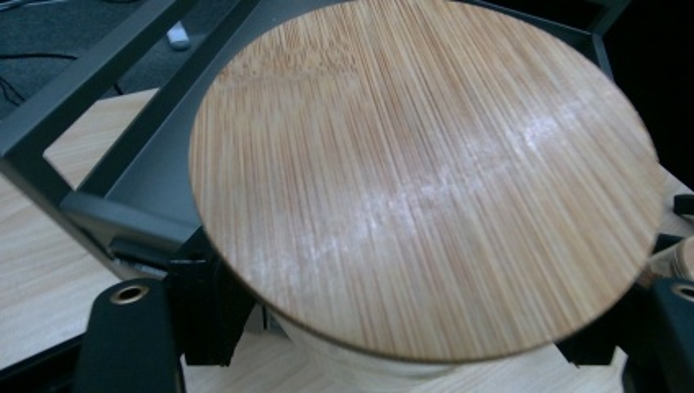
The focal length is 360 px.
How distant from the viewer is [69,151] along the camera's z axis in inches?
12.77

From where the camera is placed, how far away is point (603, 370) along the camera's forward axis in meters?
0.289

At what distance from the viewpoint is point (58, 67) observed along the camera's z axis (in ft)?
4.401

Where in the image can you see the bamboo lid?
(426, 176)

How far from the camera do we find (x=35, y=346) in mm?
231

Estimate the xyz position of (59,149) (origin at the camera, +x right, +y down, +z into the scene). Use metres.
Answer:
(-0.265, -0.043, 0.325)

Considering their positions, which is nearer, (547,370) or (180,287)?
(180,287)

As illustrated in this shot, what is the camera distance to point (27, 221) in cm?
27.3

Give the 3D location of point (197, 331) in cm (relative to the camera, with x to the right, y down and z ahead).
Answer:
(-3.4, 3.1, 8.1)

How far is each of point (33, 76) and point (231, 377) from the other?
63.49 inches

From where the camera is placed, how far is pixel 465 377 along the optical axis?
10.41 inches

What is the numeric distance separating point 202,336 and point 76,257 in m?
0.252

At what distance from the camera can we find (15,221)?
27.2 cm

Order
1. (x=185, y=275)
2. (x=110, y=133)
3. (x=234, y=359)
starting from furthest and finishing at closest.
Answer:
(x=110, y=133) > (x=234, y=359) > (x=185, y=275)

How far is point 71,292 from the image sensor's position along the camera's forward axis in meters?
0.253

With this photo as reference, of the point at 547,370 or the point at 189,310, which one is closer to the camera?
the point at 189,310

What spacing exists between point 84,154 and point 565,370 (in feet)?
1.497
